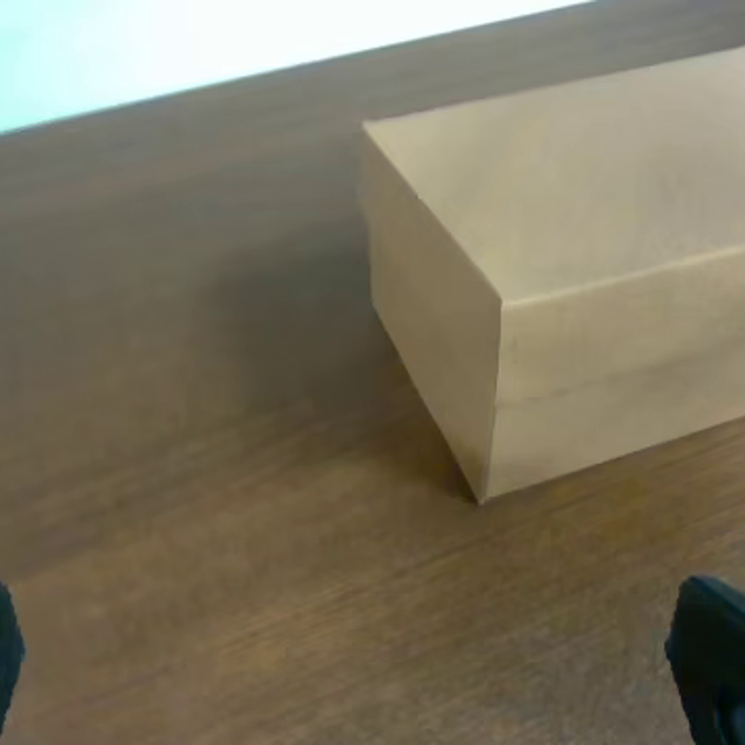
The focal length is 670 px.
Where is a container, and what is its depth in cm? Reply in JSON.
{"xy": [663, 247], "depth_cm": 20.7}
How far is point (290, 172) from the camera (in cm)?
46.4
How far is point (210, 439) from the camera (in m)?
0.300
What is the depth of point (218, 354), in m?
0.339
